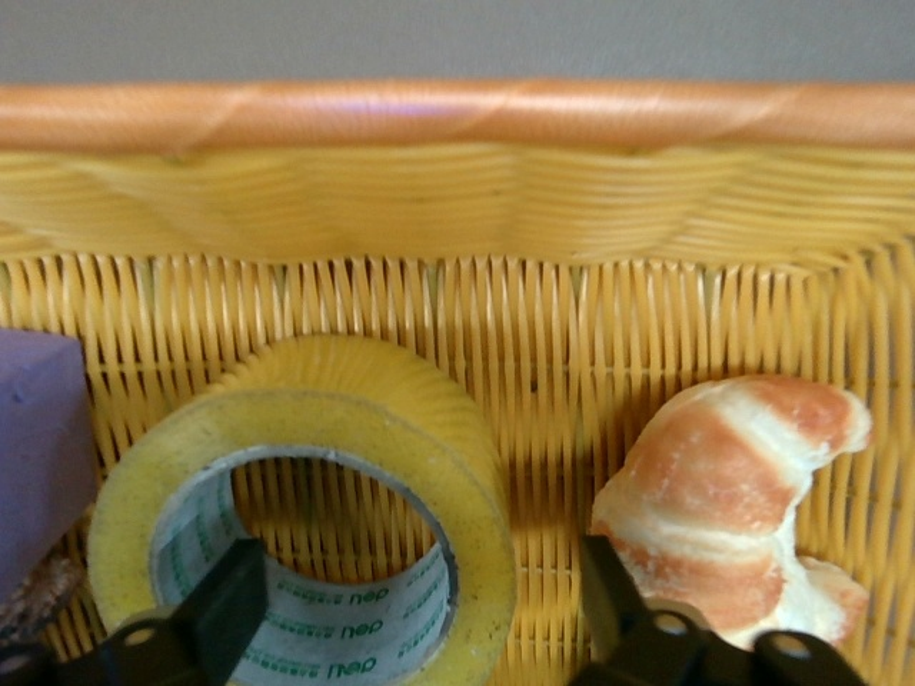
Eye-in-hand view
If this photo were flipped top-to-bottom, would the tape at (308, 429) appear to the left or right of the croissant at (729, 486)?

Left

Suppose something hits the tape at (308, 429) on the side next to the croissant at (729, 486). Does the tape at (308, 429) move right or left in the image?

Left

